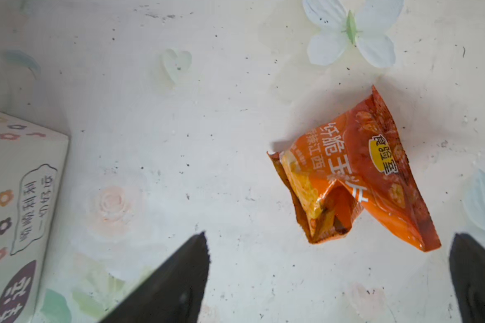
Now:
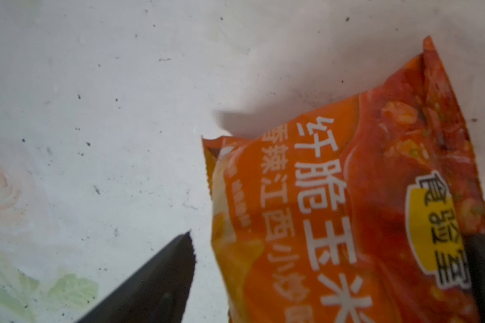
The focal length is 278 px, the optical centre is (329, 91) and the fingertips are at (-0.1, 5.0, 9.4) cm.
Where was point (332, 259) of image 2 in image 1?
[342, 173]
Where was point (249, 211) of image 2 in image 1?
[305, 158]
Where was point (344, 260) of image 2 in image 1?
[347, 172]
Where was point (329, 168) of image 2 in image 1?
[336, 138]
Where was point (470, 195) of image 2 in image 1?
[397, 145]
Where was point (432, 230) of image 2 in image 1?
[380, 154]
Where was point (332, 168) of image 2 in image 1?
[337, 137]
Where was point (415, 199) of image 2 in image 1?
[372, 144]
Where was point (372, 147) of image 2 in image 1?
[353, 129]
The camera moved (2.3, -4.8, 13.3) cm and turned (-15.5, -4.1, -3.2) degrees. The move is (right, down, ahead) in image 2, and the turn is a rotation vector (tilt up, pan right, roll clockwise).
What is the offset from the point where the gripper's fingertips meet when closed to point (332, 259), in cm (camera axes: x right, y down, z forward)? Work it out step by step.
Match in image 1: (342, 173)
Lens distortion: small
Corrected for the turn = (342, 173) rotated by (15.5, 4.1, 3.2) degrees = (359, 97)
Parallax in y = 97 - 259 = -162 px
Pixels from centre = 97 - 91 = 6 px
Depth = (focal length * move down - pixels from centre * move ahead) / parallax = (278 * (-4.8) - 6 * 13.3) / (-162) = (-1334.4 - 79.8) / (-162) = -1414.2 / (-162) = 8.7 cm
Right of the camera ≈ 0.1 cm
Down from the camera ≈ 4.9 cm
From the fingertips = (right, down, depth) - fingertips = (0.1, 4.9, 8.7) - (-0.1, 5.0, 9.4) = (0.2, -0.1, -0.7) cm
Between the fingers? yes
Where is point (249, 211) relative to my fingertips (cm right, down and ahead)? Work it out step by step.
Match in image 1: (305, 158)
Lens distortion: small
Corrected for the turn = (305, 158) rotated by (15.5, 4.1, 3.2) degrees = (324, 81)
Parallax in y = 81 - 211 = -130 px
Pixels from centre = 81 - 91 = -10 px
Depth = (focal length * move down - pixels from centre * move ahead) / parallax = (278 * (-4.8) - (-10) * 13.3) / (-130) = (-1334.4 - (-133)) / (-130) = -1201.4 / (-130) = 9.2 cm
Right of the camera ≈ -2.6 cm
Down from the camera ≈ 3.7 cm
From the fingertips = (right, down, depth) - fingertips = (-2.6, 3.7, 9.2) - (-0.1, 5.0, 9.4) = (-2.5, -1.3, -0.2) cm
Between the fingers? maybe
